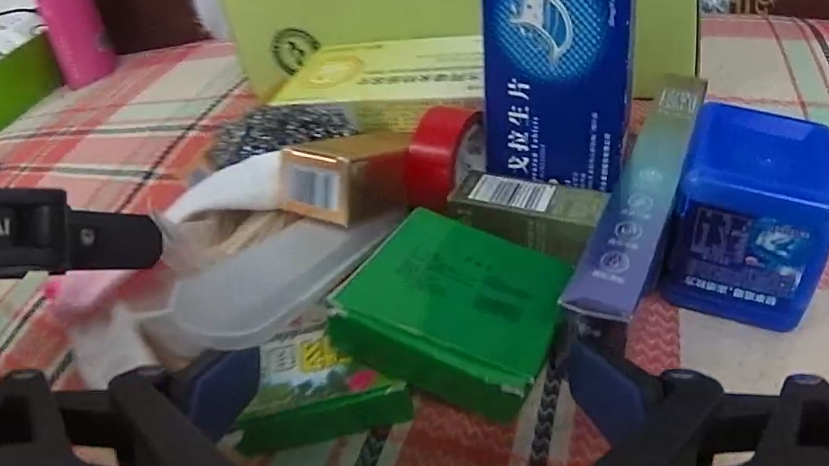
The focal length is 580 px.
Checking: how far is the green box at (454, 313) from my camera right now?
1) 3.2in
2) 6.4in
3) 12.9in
2
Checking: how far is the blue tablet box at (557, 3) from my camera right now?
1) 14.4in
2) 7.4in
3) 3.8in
2
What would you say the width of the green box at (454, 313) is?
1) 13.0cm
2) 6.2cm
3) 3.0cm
2
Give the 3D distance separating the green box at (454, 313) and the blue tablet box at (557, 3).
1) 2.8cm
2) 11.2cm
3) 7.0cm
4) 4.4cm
2
